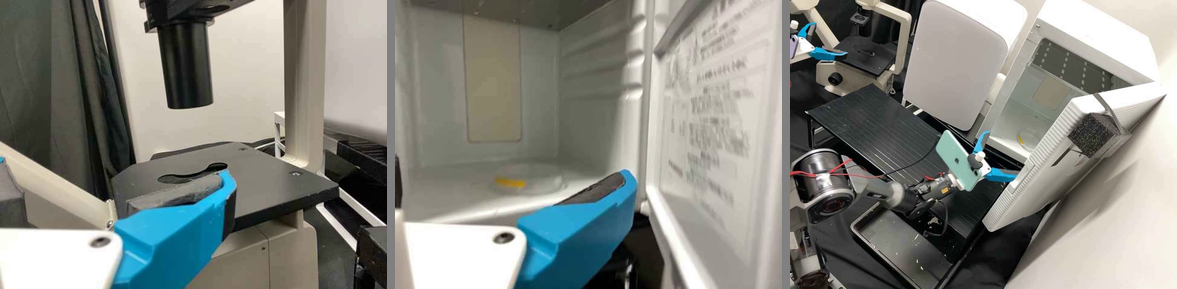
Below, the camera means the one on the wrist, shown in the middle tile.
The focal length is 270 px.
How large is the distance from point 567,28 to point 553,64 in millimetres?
71

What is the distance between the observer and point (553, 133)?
0.559 m

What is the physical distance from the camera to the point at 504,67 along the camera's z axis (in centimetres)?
50.2

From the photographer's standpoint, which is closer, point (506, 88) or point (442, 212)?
point (442, 212)

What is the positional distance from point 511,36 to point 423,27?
0.139 meters

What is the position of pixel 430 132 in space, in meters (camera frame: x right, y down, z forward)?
(-0.269, -0.019, 0.467)

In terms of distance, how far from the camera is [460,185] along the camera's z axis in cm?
36.2

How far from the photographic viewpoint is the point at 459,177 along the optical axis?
0.399 metres

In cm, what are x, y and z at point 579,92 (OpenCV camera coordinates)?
(-1.7, -9.3, 48.6)

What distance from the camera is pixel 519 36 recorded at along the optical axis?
505 mm

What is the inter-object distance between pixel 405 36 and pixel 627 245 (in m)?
0.450

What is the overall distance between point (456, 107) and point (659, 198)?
1.226 feet

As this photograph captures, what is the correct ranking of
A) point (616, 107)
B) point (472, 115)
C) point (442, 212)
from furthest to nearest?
point (472, 115), point (616, 107), point (442, 212)

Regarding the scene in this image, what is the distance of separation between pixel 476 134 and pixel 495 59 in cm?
14.1

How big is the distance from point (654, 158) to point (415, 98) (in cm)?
39.1

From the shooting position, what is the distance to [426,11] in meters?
0.441

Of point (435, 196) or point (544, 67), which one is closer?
point (435, 196)

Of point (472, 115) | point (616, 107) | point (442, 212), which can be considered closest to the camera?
point (442, 212)

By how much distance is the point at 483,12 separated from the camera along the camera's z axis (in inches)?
18.07

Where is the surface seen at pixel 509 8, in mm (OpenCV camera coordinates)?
(-128, -221, 447)

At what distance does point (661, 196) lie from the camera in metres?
0.328

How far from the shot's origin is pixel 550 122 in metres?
0.554

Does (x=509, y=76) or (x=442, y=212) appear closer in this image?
(x=442, y=212)
